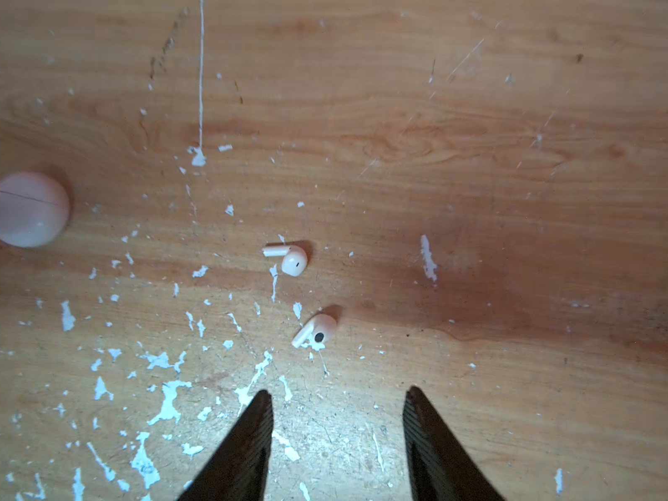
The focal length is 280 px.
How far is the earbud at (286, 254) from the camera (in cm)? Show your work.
Real span ≈ 2.5 cm
Edge pixels: (276, 245), (303, 270)
Span in the image = √((303 - 276)² + (270 - 245)²) = 37 px
Depth = focal length · real span / span in the image = 280 · 2.5 / 37 = 18.9 cm
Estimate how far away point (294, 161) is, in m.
0.199
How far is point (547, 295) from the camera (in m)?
0.176
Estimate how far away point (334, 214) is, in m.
0.193
